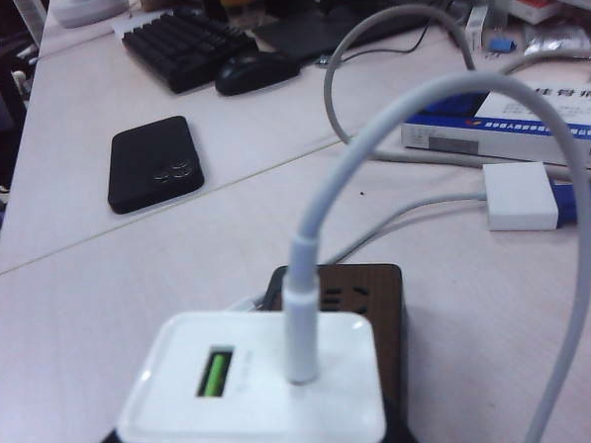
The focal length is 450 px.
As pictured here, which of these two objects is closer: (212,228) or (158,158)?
(212,228)

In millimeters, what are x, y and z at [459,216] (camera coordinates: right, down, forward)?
(114, -4, 308)

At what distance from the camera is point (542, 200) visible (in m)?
0.282

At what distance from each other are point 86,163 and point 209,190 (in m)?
0.184

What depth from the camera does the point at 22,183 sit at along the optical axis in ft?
1.620

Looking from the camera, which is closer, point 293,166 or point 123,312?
point 123,312

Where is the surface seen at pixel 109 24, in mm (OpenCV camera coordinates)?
(-470, -499, 1158)

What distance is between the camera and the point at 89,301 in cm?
31.6

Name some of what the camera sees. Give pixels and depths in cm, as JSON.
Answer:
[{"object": "white charger", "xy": [251, 397], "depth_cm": 7.9}]

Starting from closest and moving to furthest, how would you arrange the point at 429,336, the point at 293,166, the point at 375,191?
1. the point at 429,336
2. the point at 375,191
3. the point at 293,166

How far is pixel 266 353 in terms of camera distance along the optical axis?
88mm

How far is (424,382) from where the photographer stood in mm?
217

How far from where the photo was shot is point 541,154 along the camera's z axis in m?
0.331

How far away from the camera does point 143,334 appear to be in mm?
281

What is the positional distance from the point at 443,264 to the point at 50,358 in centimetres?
24.7

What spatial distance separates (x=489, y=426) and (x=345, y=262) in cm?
12.9

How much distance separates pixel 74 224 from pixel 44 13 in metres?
3.191

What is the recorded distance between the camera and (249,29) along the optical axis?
33.13 inches
